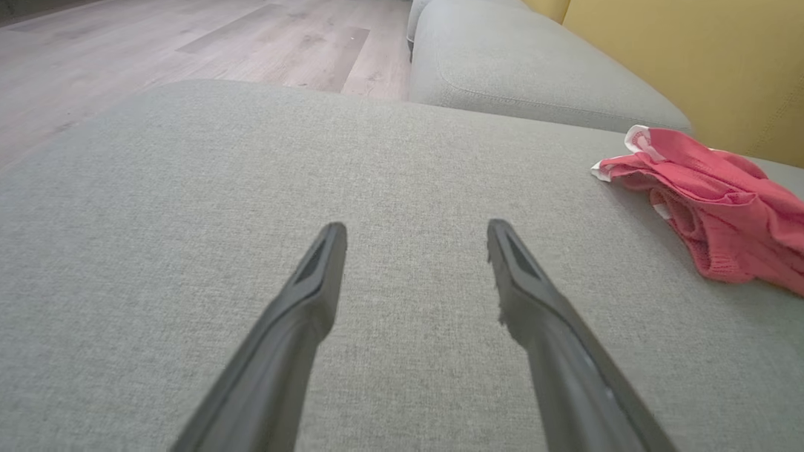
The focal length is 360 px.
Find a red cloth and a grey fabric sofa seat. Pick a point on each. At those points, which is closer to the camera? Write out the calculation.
Red cloth: at (756, 235), depth ≈ 24.3 cm
Grey fabric sofa seat: at (502, 63), depth ≈ 74.9 cm
Compare the depths: 24.3 < 74.9
Answer: red cloth
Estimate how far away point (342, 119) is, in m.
0.390
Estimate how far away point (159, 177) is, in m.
0.273
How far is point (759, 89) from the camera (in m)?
0.647
